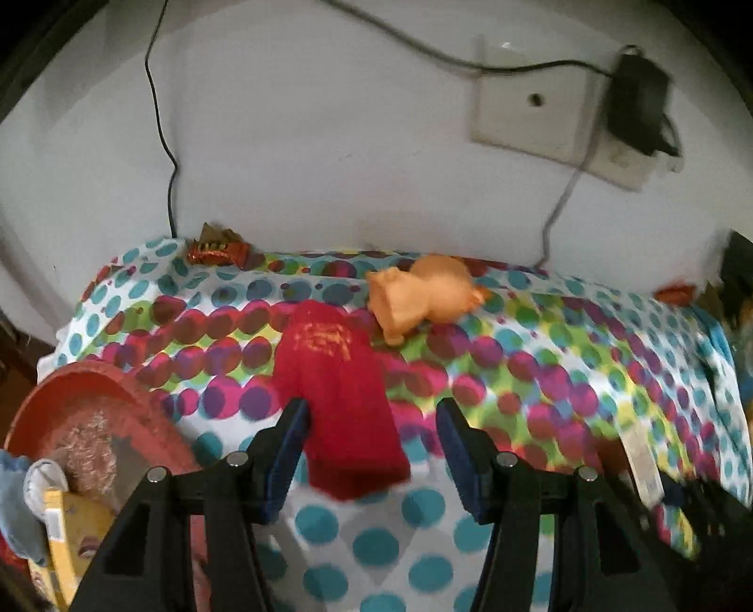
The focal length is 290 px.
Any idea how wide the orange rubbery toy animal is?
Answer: Approx. 4.3cm
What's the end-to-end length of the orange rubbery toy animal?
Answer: Approx. 7.3cm
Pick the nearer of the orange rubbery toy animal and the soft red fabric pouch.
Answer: The soft red fabric pouch
